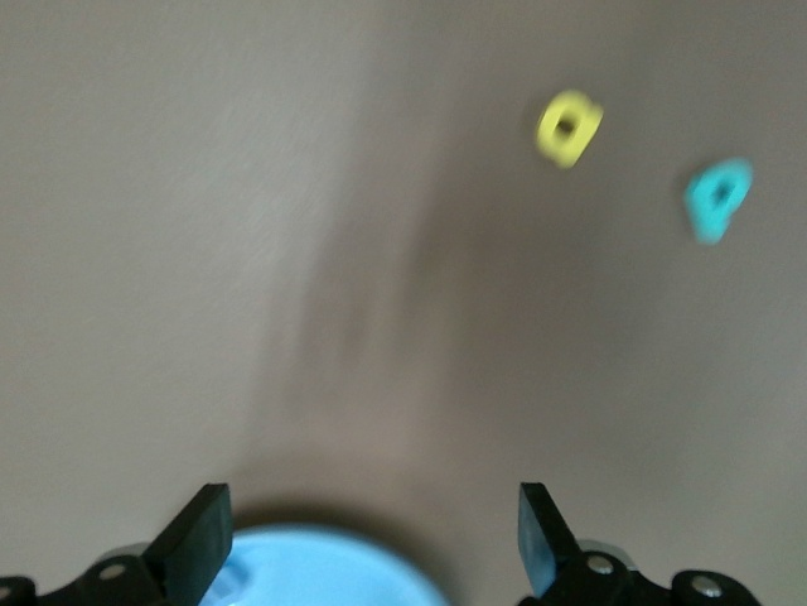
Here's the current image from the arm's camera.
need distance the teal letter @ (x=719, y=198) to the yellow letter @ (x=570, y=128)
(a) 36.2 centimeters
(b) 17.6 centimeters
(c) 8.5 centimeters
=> (c) 8.5 centimeters
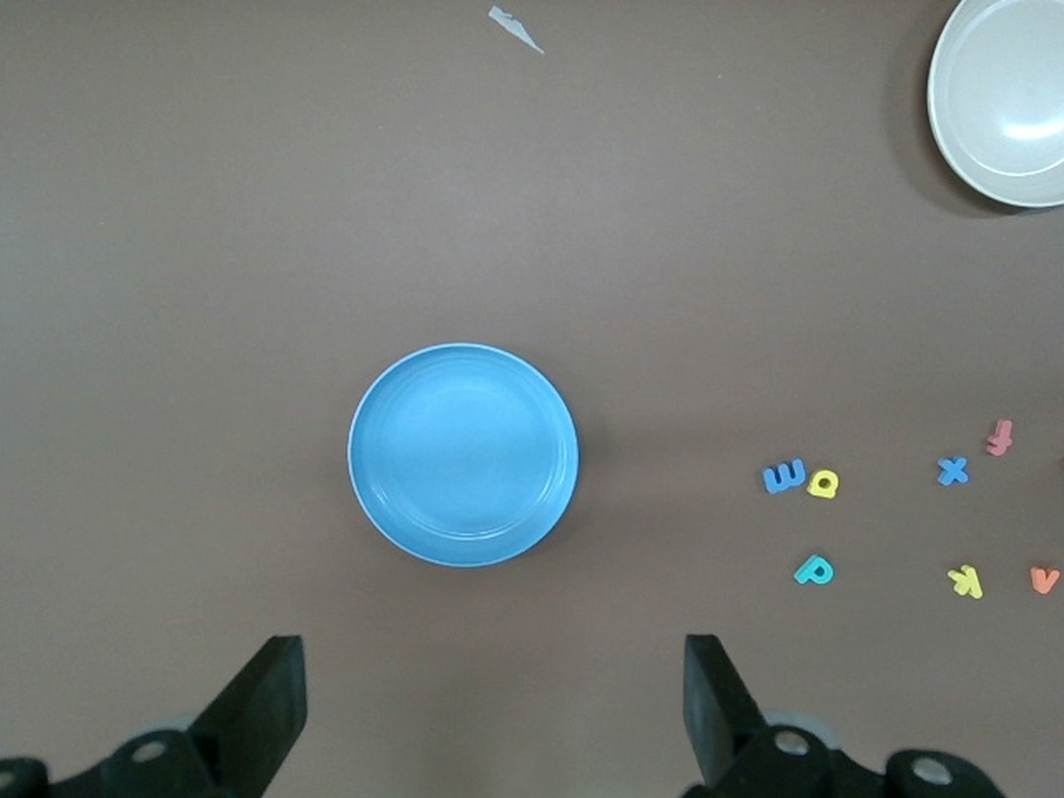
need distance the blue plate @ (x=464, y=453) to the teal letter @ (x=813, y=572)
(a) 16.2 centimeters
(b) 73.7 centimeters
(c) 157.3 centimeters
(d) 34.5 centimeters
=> (d) 34.5 centimeters
